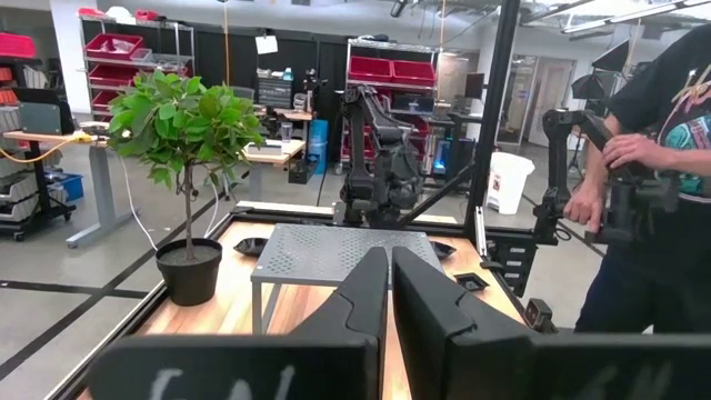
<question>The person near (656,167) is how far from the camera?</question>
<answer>Roughly 69.8 centimeters.</answer>
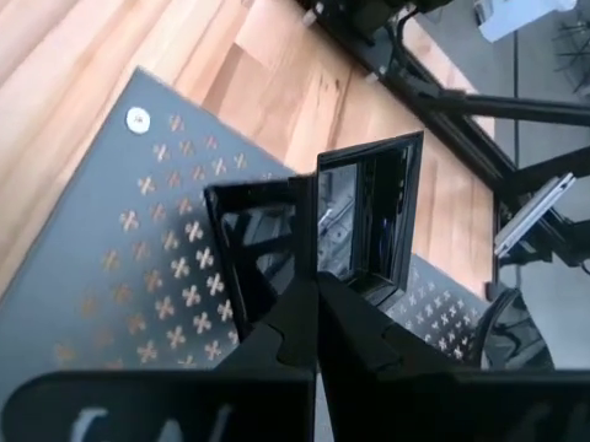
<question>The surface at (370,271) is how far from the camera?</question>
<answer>Roughly 13.2 centimeters.</answer>
